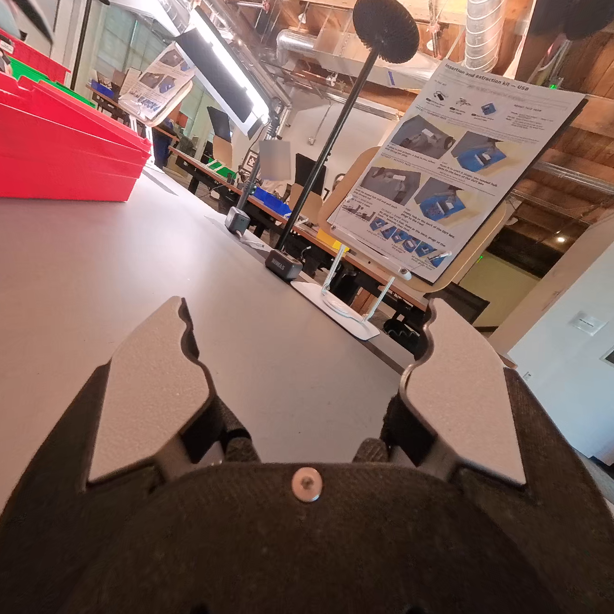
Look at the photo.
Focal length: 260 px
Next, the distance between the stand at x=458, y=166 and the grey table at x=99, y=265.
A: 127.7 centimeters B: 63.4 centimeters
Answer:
B: 63.4 centimeters
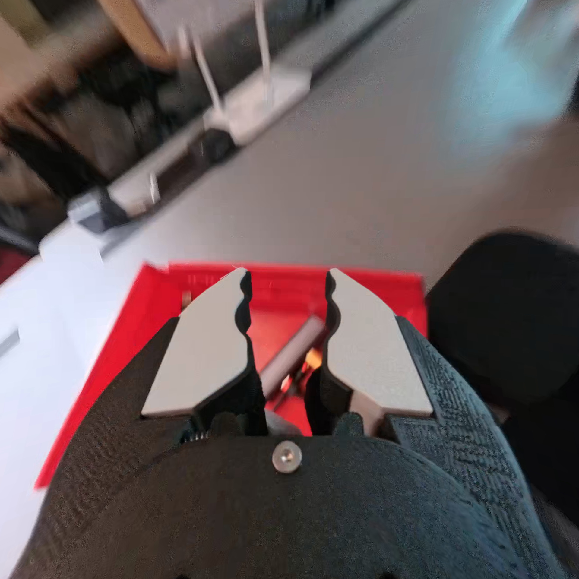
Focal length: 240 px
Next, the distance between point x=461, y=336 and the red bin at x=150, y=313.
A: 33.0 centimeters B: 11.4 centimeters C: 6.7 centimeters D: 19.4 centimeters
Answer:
A: 33.0 centimeters
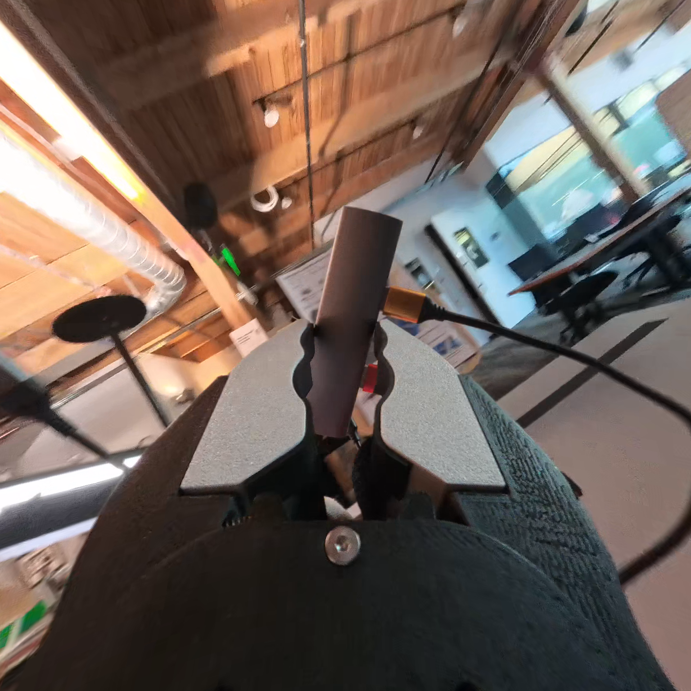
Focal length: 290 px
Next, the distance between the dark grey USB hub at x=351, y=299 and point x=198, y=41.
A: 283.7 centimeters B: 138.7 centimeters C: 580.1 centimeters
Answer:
A: 283.7 centimeters
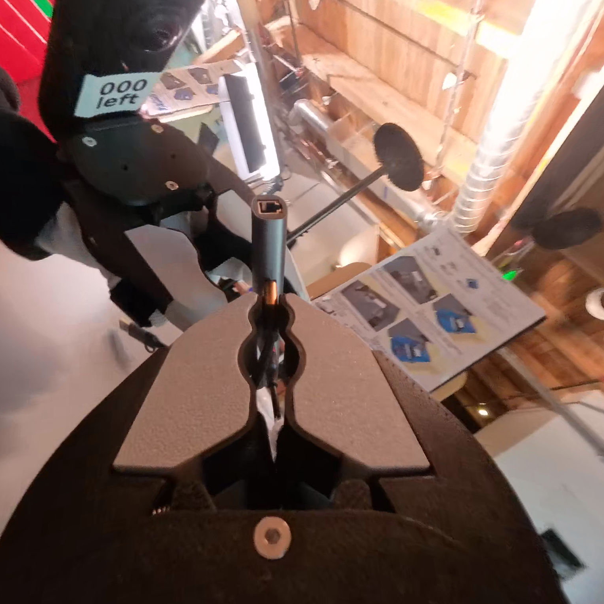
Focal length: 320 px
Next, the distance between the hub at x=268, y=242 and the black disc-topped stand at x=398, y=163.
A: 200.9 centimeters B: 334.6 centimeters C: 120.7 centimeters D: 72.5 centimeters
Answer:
A: 200.9 centimeters
